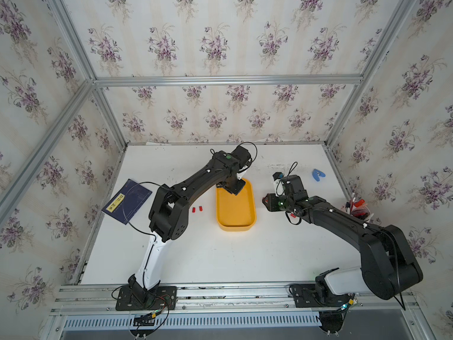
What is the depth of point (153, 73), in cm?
96.0
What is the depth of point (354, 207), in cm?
86.2
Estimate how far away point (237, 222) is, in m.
0.91
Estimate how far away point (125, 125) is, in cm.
117.4
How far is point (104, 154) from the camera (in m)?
1.10
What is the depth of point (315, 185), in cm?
106.7
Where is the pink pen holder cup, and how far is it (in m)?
(360, 209), 0.861 m
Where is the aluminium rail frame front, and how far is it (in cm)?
(265, 311), 72.7 cm
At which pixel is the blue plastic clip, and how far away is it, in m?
(315, 172), 1.085 m
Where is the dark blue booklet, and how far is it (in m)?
(122, 207), 0.962 m
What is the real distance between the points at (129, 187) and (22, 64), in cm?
57.7
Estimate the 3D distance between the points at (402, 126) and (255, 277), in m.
0.79
